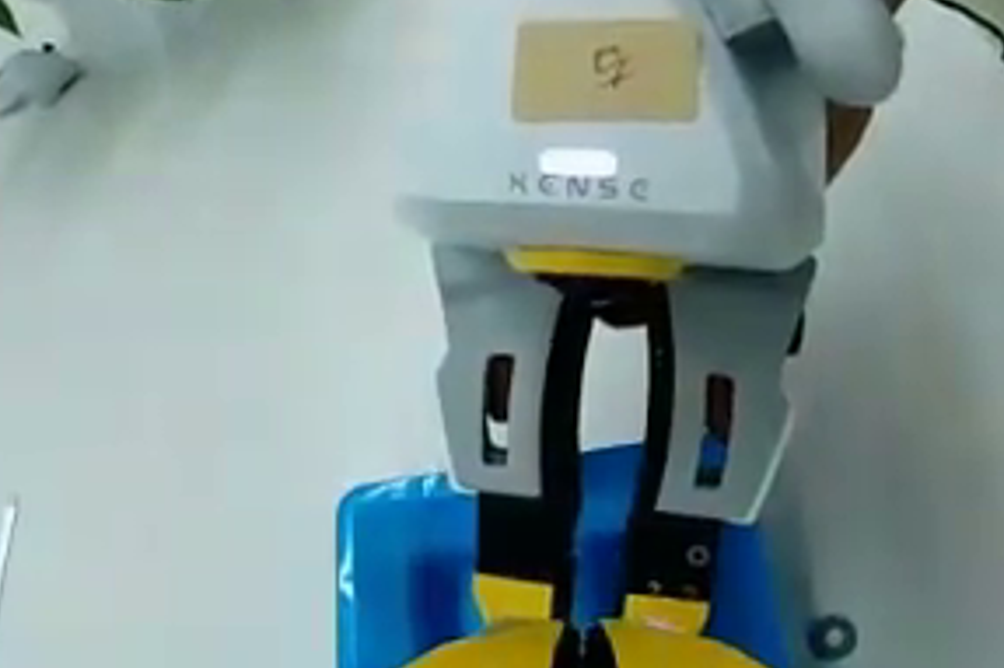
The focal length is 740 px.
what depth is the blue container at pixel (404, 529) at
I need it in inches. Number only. 8.9
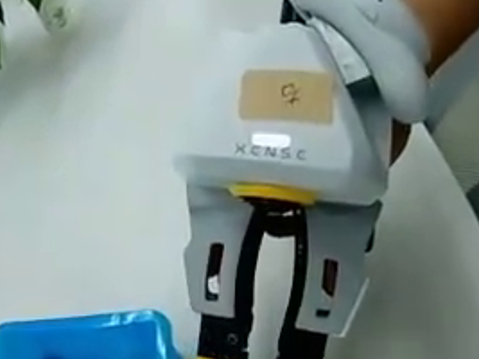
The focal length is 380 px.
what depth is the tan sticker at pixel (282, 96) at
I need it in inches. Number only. 3.9
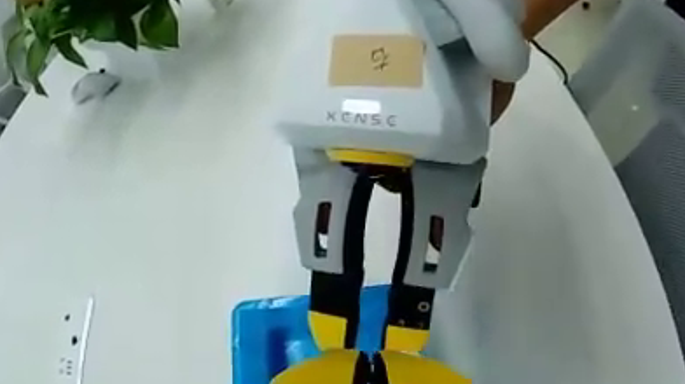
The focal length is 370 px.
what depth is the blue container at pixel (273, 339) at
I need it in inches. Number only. 10.7
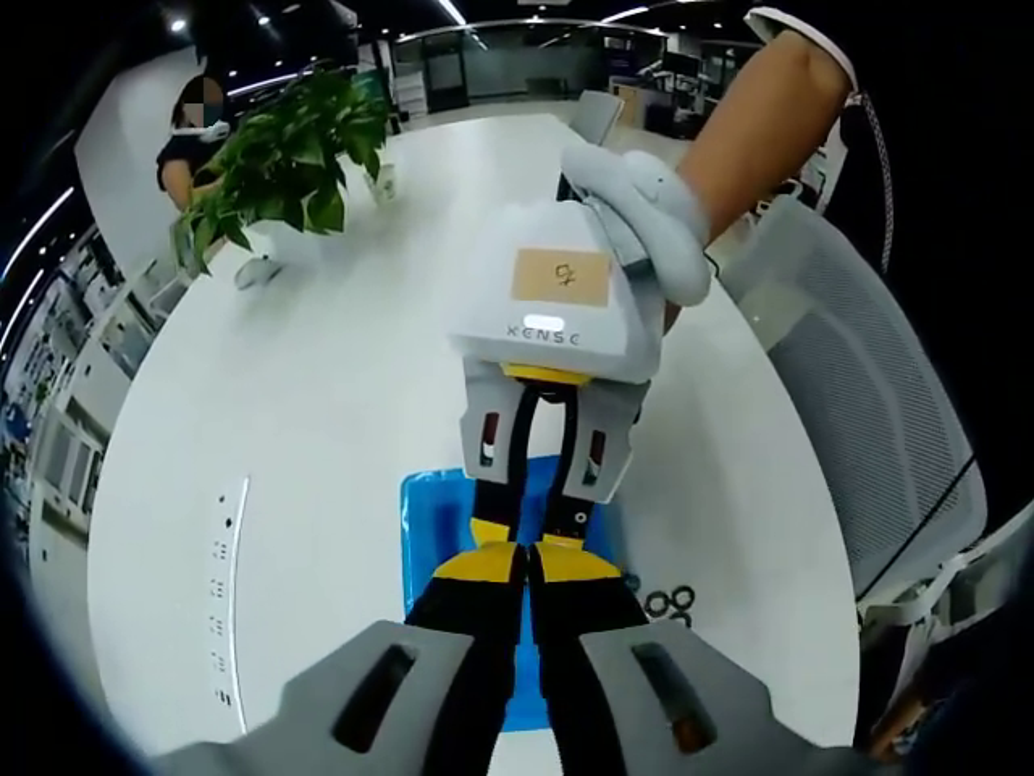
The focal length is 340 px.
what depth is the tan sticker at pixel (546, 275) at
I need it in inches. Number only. 3.4
